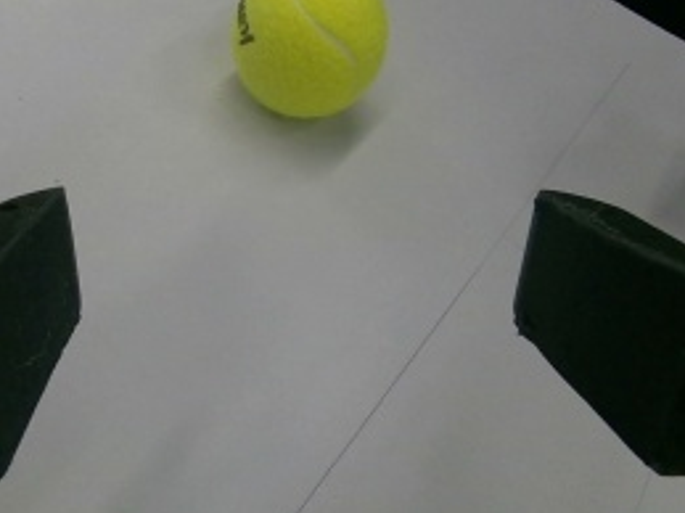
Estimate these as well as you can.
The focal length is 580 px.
The depth of the spot at (228, 278) is 21.1 centimetres.
From the spot at (162, 498) to the spot at (27, 122) it is 15.7 centimetres.
Looking through the camera, the spot at (628, 432) is about 8.6 centimetres away.
